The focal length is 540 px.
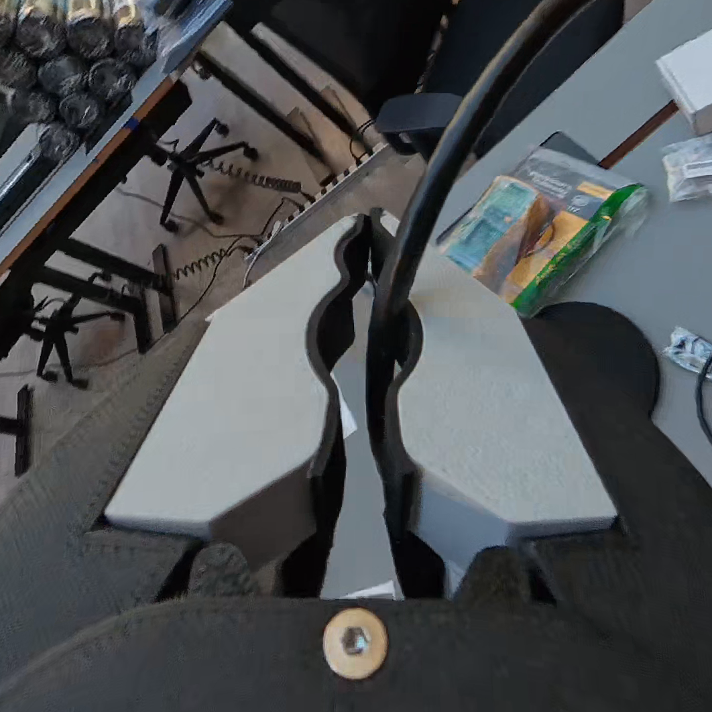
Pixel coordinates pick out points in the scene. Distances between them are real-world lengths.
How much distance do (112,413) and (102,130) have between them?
1968 mm

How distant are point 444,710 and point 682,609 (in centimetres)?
2.8

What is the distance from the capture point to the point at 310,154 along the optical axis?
2.294 m

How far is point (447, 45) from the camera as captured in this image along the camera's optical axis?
4.257 feet

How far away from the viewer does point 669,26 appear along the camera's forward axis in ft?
2.277

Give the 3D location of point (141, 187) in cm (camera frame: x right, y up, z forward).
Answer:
(-133.4, 108.5, 323.9)

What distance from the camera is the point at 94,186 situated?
1.810 metres

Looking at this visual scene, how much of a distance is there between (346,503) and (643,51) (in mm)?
797

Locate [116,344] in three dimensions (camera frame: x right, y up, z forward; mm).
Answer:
(-1236, 106, 2853)

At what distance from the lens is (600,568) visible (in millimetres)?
64

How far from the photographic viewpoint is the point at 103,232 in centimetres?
337.5

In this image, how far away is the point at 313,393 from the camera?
84mm

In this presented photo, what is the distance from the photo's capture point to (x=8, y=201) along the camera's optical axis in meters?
1.919

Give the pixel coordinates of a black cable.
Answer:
(521,51)
